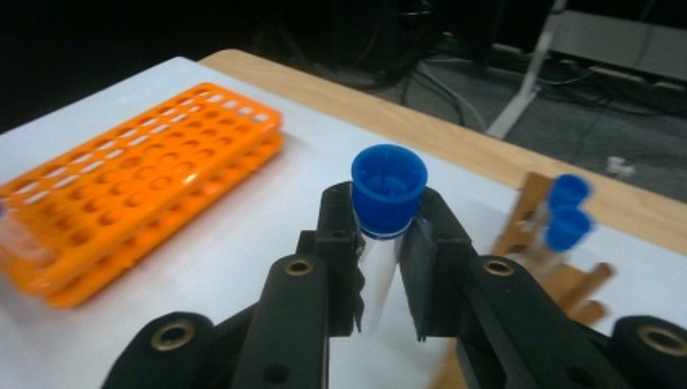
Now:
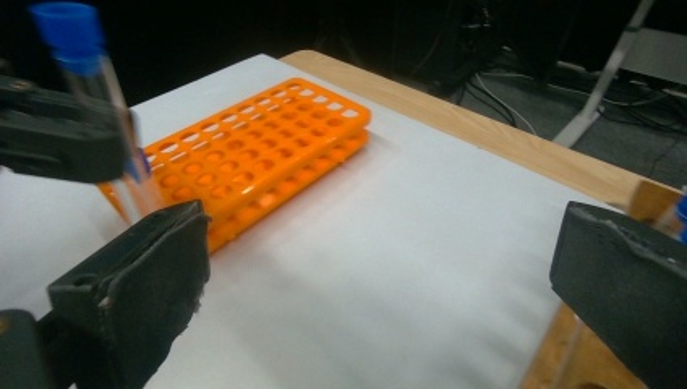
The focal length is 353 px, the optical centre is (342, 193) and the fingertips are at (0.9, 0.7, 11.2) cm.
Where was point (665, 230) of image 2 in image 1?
[541, 224]
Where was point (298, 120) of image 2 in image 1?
[205, 129]
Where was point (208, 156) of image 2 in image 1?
[101, 177]
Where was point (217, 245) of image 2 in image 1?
[111, 277]
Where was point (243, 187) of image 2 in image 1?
[140, 209]
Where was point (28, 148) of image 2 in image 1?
out of view
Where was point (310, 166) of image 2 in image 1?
[218, 177]
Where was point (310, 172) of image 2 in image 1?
[218, 184]
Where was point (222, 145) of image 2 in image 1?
[117, 163]
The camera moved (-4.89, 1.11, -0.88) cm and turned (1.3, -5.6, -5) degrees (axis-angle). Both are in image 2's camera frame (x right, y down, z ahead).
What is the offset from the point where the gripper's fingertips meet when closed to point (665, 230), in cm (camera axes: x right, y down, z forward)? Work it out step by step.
Match in image 1: (541, 224)
Lens distortion: small
Without the rotation = (541, 224) rotated by (-1.3, 5.6, 5) degrees = (586, 254)
Disparity in x = 586 - 665 = -79 px
Pixels from centre = 586 - 342 = 244 px
Depth = (focal length × move right - pixels from centre × move ahead) / disparity = (353 × (-4.89) - 244 × (-0.88)) / (-79) = (-1726.17 - (-214.72)) / (-79) = -1511.45 / (-79) = 19.1 cm
Right of the camera = (x - centre x) × depth / focal length = (665 - 342) × 19.1 / 353 = 17.5 cm
Down from the camera = (y - centre y) × depth / focal length = (230 - 193) × 19.1 / 353 = 2.0 cm
From the fingertips = (right, down, depth) - fingertips = (17.5, 2.0, 19.1) - (0.9, 0.7, 11.2) = (16.6, 1.3, 7.9) cm
If I closed now, would that point be between the fingertips? no
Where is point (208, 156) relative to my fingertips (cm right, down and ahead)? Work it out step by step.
Match in image 1: (101, 177)
Lens distortion: small
Without the rotation = (101, 177) rotated by (-1.3, 5.6, 5) degrees = (151, 167)
Disparity in x = 151 - 208 = -57 px
Pixels from centre = 151 - 342 = -191 px
Depth = (focal length × move right - pixels from centre × move ahead) / disparity = (353 × (-4.89) - (-191) × (-0.88)) / (-57) = (-1726.17 - 168.08) / (-57) = -1894.25 / (-57) = 33.2 cm
Right of the camera = (x - centre x) × depth / focal length = (208 - 342) × 33.2 / 353 = -12.6 cm
Down from the camera = (y - centre y) × depth / focal length = (156 - 193) × 33.2 / 353 = -3.5 cm
From the fingertips = (right, down, depth) - fingertips = (-12.6, -3.5, 33.2) - (0.9, 0.7, 11.2) = (-13.5, -4.2, 22.0) cm
If I closed now, would that point be between the fingertips? no
